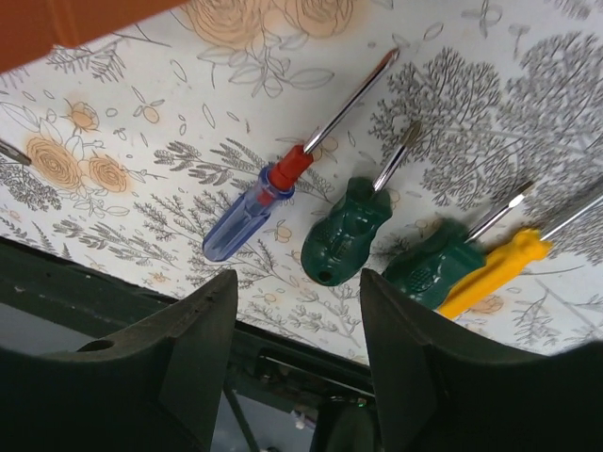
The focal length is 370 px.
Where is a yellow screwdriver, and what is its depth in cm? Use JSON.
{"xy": [505, 263], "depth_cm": 18.0}
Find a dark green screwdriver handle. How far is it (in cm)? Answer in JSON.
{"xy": [335, 250], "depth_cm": 18.3}
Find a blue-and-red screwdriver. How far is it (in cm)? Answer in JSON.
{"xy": [254, 206], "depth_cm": 19.7}
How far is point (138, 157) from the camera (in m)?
0.221
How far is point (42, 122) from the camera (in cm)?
22.3
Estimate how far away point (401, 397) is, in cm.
9.0
